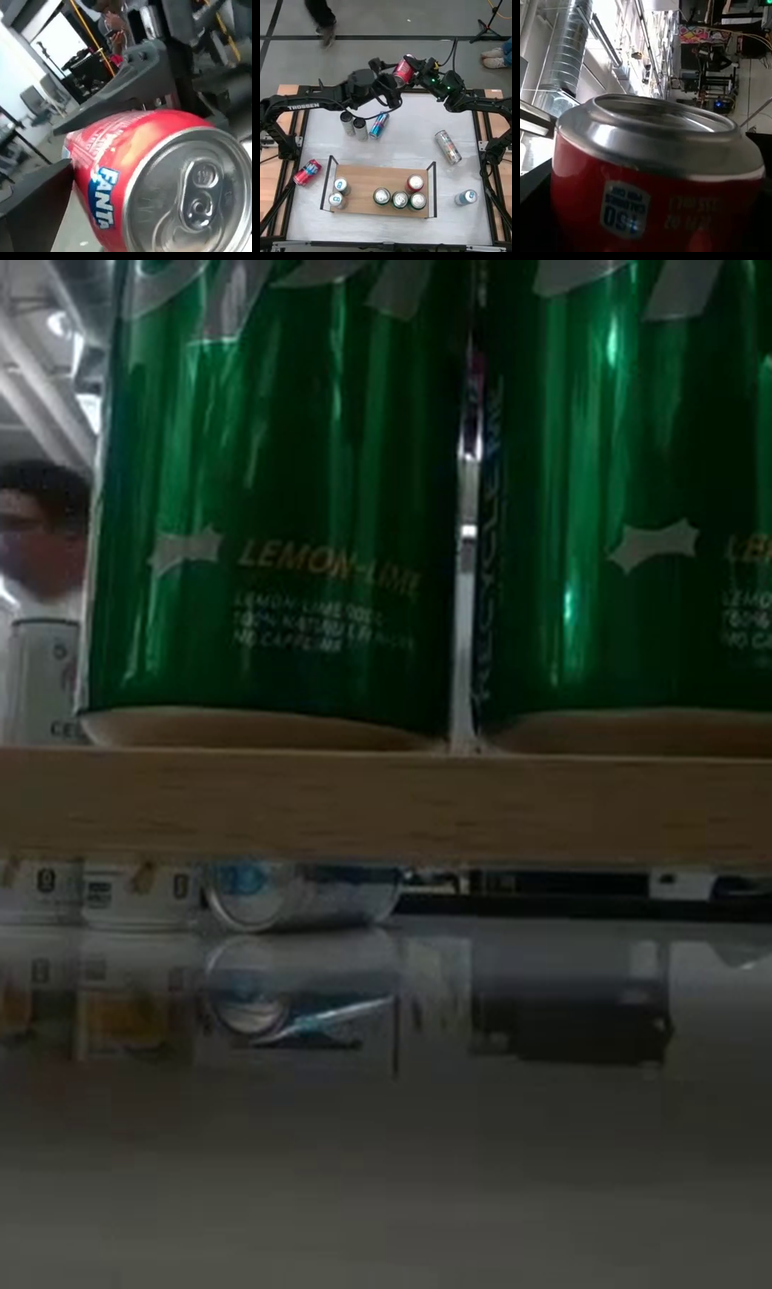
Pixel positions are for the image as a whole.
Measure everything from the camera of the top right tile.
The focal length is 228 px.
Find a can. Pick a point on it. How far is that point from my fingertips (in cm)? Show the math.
Where the fingertips would meet: at (639, 164), depth ~ 10.9 cm
Can: at (653, 129), depth ~ 6.6 cm
Forward = object depth - fingertip depth = 6.6 - 10.9 = -4.3 cm
Right of the fingertips ~ 0.0 cm
Down from the fingertips ~ -1.7 cm
Distance = sqrt(forward**2 + right**2 + down**2) = sqrt((-4.3)**2 + 0.0**2 + (-1.7)**2) = 4.6 cm
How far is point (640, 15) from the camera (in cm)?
475.6
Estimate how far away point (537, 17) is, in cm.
257.8
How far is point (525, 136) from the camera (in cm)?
211.8
